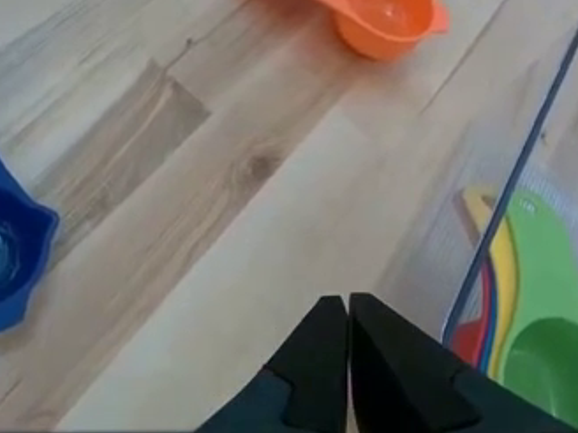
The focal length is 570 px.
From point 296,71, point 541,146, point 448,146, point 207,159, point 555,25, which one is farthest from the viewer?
point 555,25

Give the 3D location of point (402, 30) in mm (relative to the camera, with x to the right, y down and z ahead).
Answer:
(69, -113, 348)

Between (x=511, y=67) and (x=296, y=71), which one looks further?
(x=511, y=67)

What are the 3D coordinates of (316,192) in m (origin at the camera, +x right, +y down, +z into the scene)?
(0.014, -0.013, 0.303)

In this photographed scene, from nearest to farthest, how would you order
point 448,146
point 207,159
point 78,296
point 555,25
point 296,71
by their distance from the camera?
1. point 78,296
2. point 207,159
3. point 296,71
4. point 448,146
5. point 555,25

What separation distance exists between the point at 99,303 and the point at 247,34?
6.67 inches

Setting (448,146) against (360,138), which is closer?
(360,138)

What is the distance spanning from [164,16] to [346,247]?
155 millimetres

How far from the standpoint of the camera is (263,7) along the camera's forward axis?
0.330 meters

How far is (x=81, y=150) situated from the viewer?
0.854ft

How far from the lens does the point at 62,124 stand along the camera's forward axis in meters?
0.261

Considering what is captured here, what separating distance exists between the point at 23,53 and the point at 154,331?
5.60 inches

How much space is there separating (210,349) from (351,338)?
176 millimetres

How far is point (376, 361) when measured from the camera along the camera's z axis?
0.081 meters

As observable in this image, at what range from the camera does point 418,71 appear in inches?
14.32

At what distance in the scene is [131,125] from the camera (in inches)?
10.79

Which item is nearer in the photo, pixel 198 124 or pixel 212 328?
pixel 212 328

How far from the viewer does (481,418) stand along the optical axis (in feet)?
0.198

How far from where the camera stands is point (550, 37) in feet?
1.418

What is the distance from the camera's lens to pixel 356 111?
333 mm

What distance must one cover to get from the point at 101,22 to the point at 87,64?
0.026 metres

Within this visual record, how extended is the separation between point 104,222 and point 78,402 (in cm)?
7.7

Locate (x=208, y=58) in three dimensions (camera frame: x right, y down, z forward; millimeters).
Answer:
(-43, -84, 304)
